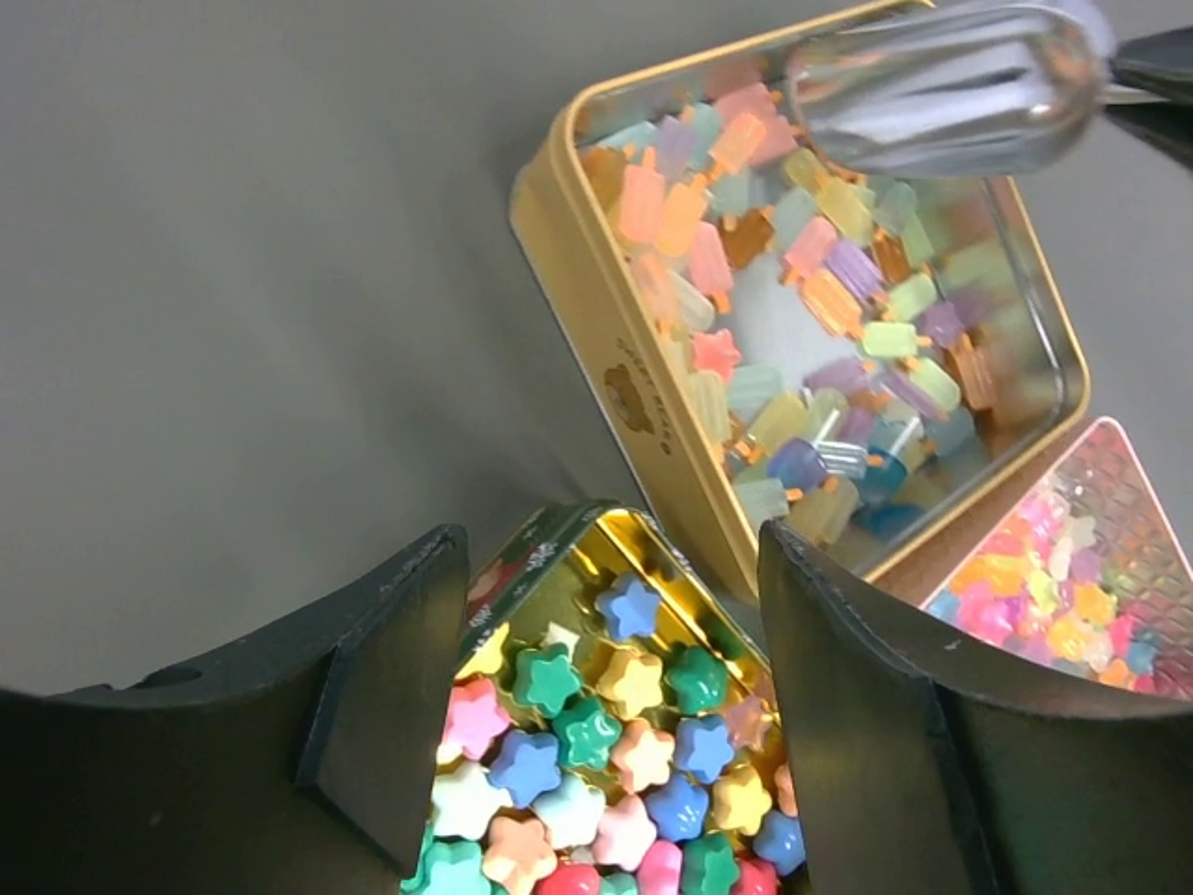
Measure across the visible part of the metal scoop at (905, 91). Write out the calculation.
Actual size: about 10.3 cm
Edge pixels: (792, 99), (1114, 79)
Size in the image = sqrt((1114 - 792)^2 + (99 - 79)^2) = 323 px
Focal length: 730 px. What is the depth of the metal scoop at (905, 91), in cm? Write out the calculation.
Depth = focal length * actual size / size in the image = 730 * 10.3 / 323 = 23.3 cm
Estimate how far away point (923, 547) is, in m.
0.296
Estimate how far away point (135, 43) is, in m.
0.218
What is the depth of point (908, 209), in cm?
32.8
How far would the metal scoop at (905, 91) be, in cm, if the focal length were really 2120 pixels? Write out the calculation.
Depth = focal length * actual size / size in the image = 2120 * 10.3 / 323 = 67.6 cm
